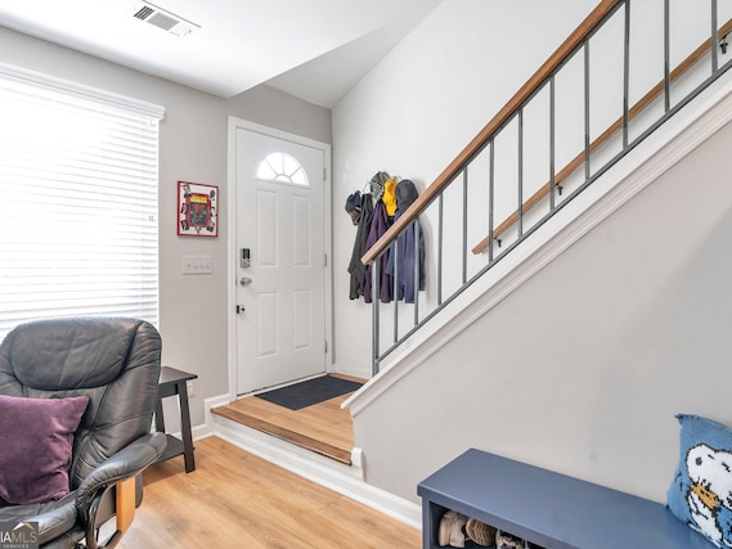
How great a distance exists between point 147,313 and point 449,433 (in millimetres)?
2049

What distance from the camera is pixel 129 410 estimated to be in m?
1.72

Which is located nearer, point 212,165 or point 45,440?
point 45,440

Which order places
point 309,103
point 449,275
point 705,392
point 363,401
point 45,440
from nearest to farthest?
point 705,392
point 45,440
point 363,401
point 449,275
point 309,103

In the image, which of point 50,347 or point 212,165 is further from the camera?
point 212,165

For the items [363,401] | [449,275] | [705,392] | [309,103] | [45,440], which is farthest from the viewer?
[309,103]

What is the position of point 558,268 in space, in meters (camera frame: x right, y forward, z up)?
(0.68, 1.50, 0.02)

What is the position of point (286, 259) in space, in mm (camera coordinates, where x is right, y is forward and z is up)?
(-660, 3507, 128)

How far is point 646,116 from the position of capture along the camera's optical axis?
6.93 ft

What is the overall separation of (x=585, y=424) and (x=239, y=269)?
8.21ft

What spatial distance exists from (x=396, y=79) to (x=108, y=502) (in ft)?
10.5

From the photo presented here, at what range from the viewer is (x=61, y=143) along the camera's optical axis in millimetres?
2401

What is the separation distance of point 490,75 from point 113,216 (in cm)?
256

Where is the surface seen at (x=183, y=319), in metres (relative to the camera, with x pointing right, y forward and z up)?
(-1.25, 2.89, -0.31)

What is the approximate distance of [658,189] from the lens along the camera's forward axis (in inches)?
51.5

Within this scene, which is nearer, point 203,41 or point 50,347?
point 50,347

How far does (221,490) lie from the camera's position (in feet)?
7.57

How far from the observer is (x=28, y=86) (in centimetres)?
228

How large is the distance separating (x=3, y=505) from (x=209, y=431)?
1607mm

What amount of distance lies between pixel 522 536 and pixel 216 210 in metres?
2.67

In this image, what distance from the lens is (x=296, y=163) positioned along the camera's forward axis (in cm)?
359

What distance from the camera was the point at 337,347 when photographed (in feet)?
12.6

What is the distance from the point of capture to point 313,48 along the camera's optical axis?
2.52m
